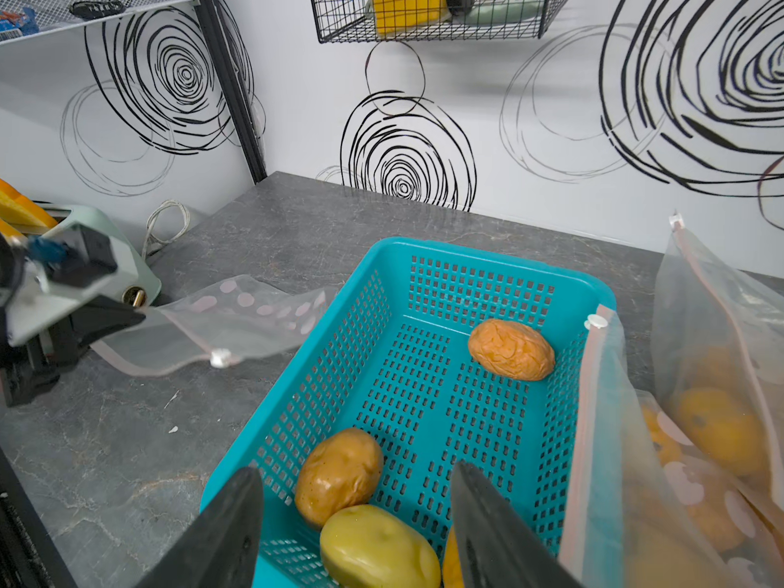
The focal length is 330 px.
Where does the wrinkled orange potato near 510,348 sit, left or right, with respect to the gripper?
Options: right | left
right

Approach-axis distance from fingertips to the wrinkled orange potato near 510,348, please.
Options: 23.5 cm | 11.7 cm
23.5 cm

how far is the yellow-green potato near 379,550 off the gripper line vertically in the hand cam
Options: up 17.6 cm | down 17.6 cm
down 17.6 cm

How far left/right must the TCP travel to sit in line with the yellow-green potato near 379,550, in centimeters?
right 1.5 cm

What's the distance between the gripper's fingertips and the brown potato near 338,474?
Options: 47.2 cm | 101.8 cm | 21.8 cm
21.8 cm

After a 12 cm push forward along its pointing axis, is the end effector still shy of the yellow-green potato near 379,550?
Options: No | Yes
No

